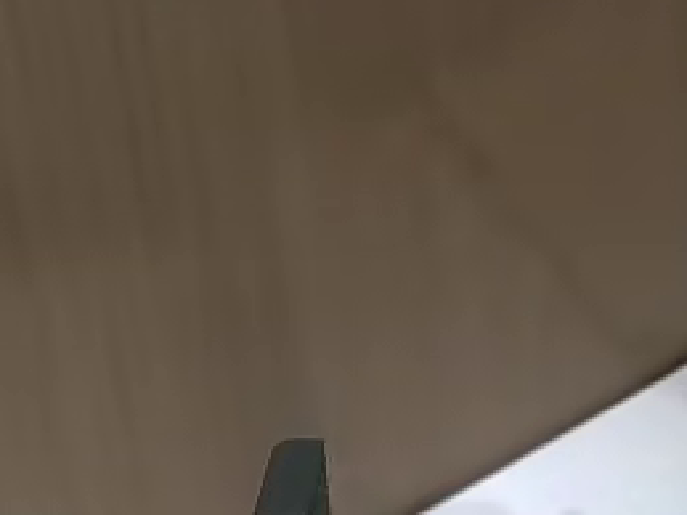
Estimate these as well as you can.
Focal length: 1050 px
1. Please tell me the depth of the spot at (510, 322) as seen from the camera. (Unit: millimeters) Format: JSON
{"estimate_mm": 488}
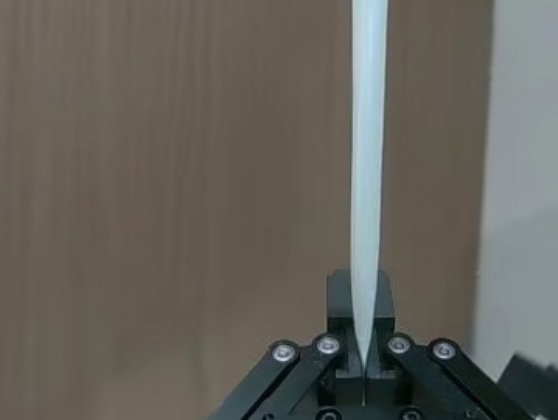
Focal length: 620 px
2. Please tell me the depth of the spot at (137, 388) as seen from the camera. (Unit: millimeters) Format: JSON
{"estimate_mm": 378}
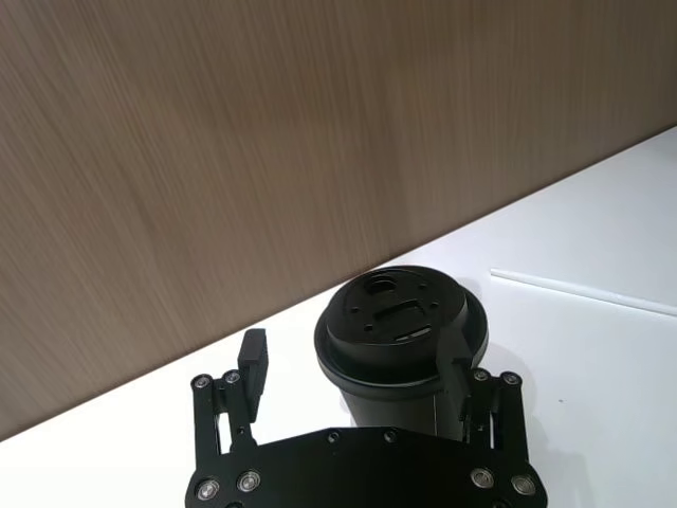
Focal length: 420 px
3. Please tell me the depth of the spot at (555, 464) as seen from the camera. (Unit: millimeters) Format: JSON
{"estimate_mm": 245}
